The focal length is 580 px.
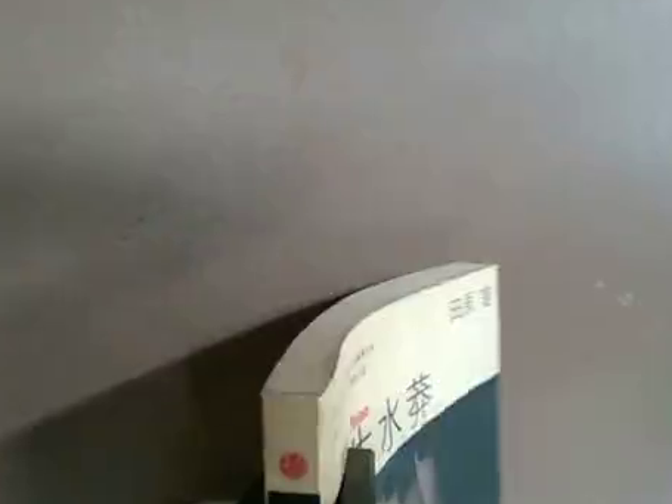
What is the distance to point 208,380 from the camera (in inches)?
7.08

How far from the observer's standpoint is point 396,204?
23.2cm

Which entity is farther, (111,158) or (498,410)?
(498,410)

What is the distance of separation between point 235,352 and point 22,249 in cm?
7.0

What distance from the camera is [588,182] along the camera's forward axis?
0.337m

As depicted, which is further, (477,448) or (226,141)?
(477,448)

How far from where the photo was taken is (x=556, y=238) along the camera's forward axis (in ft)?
1.038

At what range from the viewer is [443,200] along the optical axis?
252 mm

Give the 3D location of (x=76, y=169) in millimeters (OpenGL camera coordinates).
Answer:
(-68, 22, -154)

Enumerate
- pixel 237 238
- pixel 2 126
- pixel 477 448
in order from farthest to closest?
1. pixel 477 448
2. pixel 237 238
3. pixel 2 126

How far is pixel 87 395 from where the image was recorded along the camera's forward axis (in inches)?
6.16

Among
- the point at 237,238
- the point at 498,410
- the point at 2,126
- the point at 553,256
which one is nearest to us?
the point at 2,126

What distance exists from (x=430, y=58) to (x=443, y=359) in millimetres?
125

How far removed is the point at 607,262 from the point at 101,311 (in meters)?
0.311

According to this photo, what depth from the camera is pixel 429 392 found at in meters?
0.196

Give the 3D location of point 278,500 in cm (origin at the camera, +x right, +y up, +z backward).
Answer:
(-1.2, -5.0, -11.2)

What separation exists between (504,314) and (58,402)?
209mm

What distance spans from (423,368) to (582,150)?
0.206 m

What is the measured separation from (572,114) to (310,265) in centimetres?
20.0

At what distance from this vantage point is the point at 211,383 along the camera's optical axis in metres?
0.181

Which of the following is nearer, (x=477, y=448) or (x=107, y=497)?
(x=107, y=497)

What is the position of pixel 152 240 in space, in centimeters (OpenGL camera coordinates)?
(-5.3, 0.3, -16.7)

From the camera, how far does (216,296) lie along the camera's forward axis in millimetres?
181
